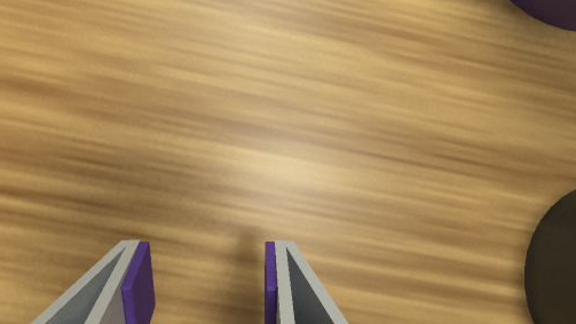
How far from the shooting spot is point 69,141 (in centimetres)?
11.4

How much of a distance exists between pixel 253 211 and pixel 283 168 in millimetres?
14

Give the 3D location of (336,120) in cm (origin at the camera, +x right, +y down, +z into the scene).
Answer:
(1.3, -1.1, 12.5)

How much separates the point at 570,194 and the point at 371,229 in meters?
0.058

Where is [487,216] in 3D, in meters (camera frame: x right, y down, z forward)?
(0.055, 0.015, 0.130)

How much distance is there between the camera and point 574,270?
4.50 inches

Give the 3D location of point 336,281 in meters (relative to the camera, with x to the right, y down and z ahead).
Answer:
(0.013, 0.031, 0.123)

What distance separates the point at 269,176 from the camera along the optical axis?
4.79 inches

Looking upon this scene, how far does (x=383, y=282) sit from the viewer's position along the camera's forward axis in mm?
125

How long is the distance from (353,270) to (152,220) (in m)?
0.054

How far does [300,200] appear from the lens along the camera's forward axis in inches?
4.83

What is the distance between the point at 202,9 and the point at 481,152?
8.7cm

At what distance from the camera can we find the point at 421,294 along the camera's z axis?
0.126 meters

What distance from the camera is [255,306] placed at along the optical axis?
11.9cm

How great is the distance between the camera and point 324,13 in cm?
12.7

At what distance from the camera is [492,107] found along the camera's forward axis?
13.3 cm
